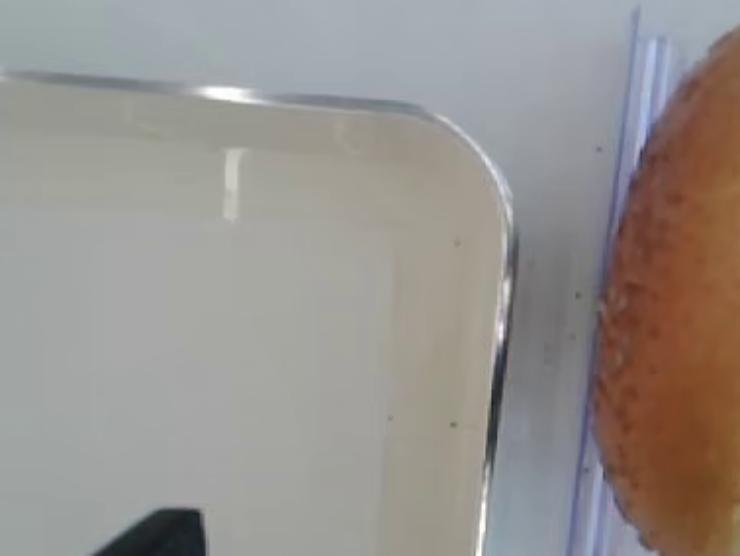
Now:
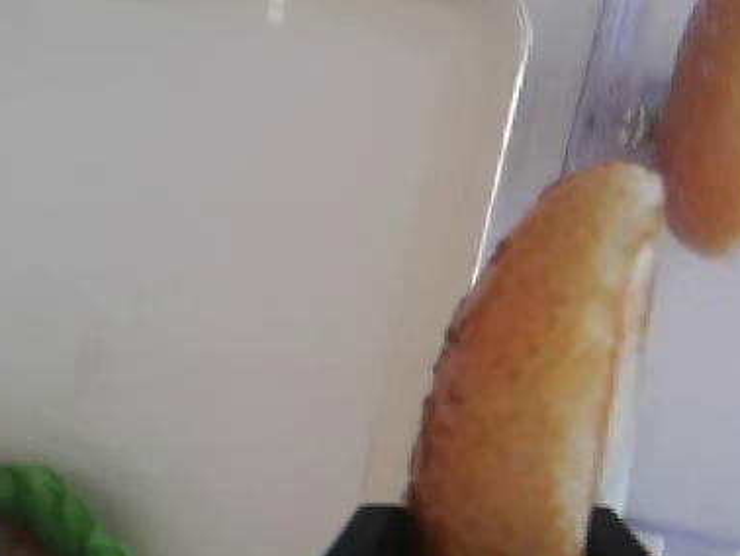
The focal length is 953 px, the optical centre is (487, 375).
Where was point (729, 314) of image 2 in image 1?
out of view
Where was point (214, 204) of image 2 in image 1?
[109, 476]
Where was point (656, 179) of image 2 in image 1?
moved
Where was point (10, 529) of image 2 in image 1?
out of view
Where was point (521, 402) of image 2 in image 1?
moved
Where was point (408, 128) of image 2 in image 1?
[366, 344]
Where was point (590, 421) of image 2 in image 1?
moved
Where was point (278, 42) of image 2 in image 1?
[167, 241]
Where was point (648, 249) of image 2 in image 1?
moved
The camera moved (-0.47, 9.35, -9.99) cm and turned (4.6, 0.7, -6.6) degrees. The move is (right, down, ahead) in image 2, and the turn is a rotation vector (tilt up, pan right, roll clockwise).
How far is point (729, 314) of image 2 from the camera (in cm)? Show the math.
In image 1: out of view, so can't triangulate
Depth ≈ 32.4 cm
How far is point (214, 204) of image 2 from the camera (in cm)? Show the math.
In image 1: (109, 476)
Lens distortion: small
Without the rotation = (109, 476) rotated by (-4.6, -0.7, 6.6) degrees = (78, 509)
Disparity in y = 509 − 204 = 305 px
Pixels from centre = 509 − 375 = 134 px
Depth = (focal length × move down − pixels from centre × move ahead) / disparity = (953 × 9.35 − 134 × (-9.99)) / 305 = (8910.55 − (-1338.66)) / 305 = 10249.21 / 305 = 33.6 cm
